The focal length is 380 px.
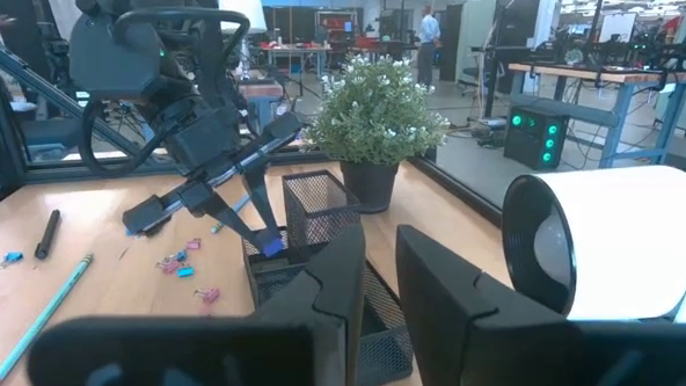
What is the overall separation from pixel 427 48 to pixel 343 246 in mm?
4262

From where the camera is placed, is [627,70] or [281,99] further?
[627,70]

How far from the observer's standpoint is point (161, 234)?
487 mm

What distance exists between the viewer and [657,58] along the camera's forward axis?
96.10 inches

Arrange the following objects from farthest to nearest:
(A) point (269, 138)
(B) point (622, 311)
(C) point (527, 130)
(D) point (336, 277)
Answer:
1. (C) point (527, 130)
2. (A) point (269, 138)
3. (B) point (622, 311)
4. (D) point (336, 277)

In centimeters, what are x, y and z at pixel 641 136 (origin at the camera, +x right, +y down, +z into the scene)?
(250.5, -47.7, 313.5)

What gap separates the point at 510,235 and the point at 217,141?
0.258 meters

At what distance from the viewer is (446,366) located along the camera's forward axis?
0.071 meters

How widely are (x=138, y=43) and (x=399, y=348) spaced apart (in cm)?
29.2

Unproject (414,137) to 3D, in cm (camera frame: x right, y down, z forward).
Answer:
(8.9, -7.0, 47.1)

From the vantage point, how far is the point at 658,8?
9.685ft

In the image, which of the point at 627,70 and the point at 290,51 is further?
the point at 290,51

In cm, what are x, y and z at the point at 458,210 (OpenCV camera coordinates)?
(17.0, 2.5, 55.5)

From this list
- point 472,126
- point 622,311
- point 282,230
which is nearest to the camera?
point 622,311

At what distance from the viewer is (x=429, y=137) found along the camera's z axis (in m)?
0.482

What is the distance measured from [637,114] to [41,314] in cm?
440.8

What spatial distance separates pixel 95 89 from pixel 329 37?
422.9cm

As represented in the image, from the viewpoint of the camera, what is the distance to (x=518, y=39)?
11.005ft

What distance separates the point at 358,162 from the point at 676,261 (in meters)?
0.340

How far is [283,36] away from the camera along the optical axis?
13.623 ft

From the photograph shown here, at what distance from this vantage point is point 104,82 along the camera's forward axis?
0.263 meters

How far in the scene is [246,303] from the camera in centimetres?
36.4

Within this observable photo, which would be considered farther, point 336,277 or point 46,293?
point 46,293
